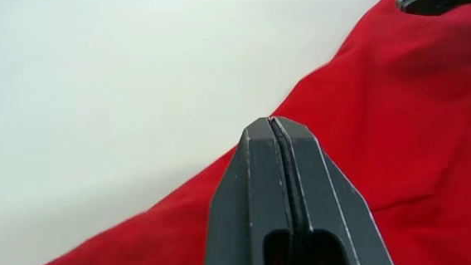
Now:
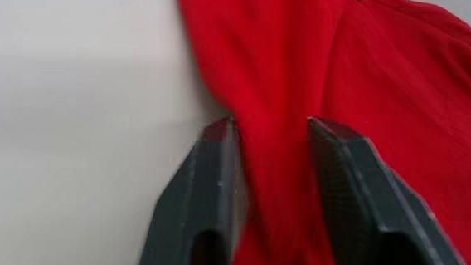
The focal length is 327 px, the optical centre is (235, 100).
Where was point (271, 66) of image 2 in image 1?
[360, 132]
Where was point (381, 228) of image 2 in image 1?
on the gripper
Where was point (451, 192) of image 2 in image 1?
out of view
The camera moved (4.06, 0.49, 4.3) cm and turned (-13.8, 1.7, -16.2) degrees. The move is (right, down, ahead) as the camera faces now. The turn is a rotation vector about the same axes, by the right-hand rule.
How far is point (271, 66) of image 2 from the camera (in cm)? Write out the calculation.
Match in image 1: (360, 132)
Lens distortion: small
With the camera's turn undone = (360, 132) rotated by (13.8, -1.7, 16.2) degrees = (346, 86)
Disparity in x = 346 - 271 = 75 px
Pixels from centre = 346 - 235 = 111 px
Depth = (focal length × move right - pixels from centre × move ahead) / disparity = (327 × 4.06 - 111 × 4.3) / 75 = (1327.62 - 477.3) / 75 = 850.32 / 75 = 11.3 cm
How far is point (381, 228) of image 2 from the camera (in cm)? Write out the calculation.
Match in image 1: it moves with the camera, so can't triangulate
Estimated depth ≈ 5.8 cm
